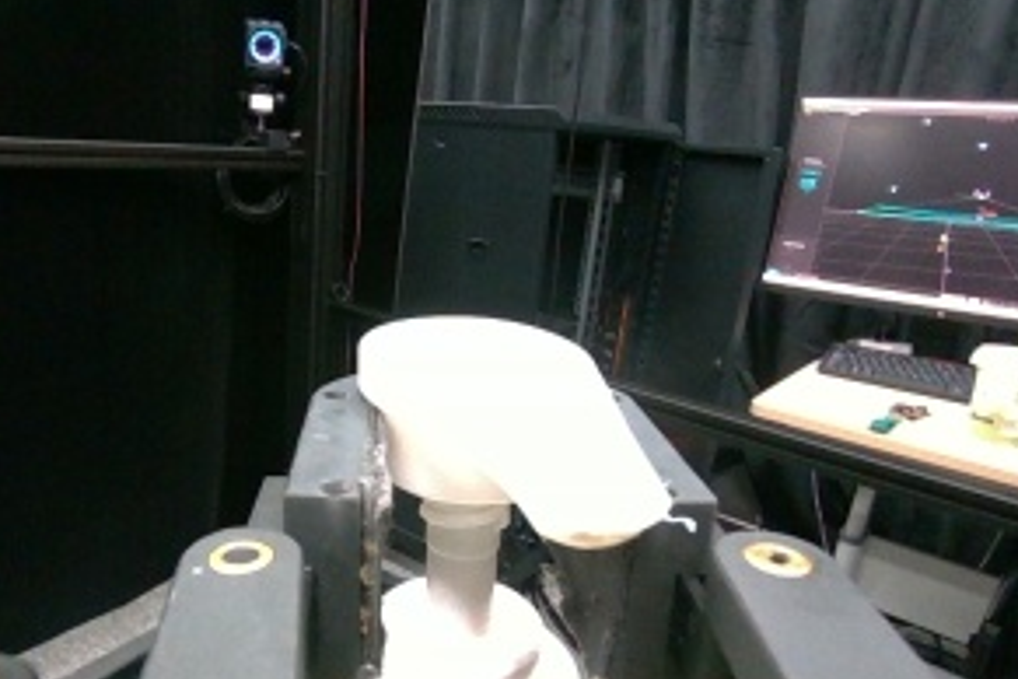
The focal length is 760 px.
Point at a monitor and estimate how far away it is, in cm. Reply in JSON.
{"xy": [960, 208], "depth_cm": 128.7}
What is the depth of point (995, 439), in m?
1.063
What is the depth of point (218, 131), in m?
1.385
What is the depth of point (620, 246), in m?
2.021
